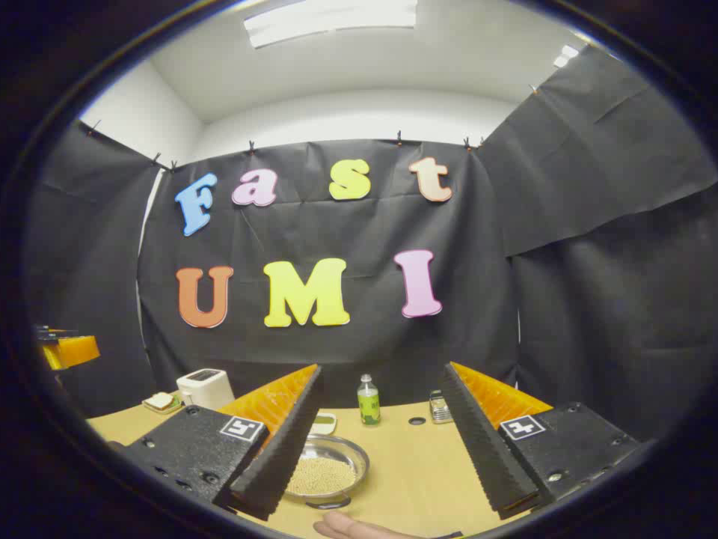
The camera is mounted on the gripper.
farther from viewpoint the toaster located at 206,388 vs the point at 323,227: The point at 323,227
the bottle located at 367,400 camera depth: 582 millimeters
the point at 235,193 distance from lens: 1005 millimeters
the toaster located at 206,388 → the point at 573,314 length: 1217 millimeters
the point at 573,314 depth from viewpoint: 537 millimeters
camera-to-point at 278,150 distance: 1115 millimeters
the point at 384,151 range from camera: 1191 millimeters
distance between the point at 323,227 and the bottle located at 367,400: 810 millimeters
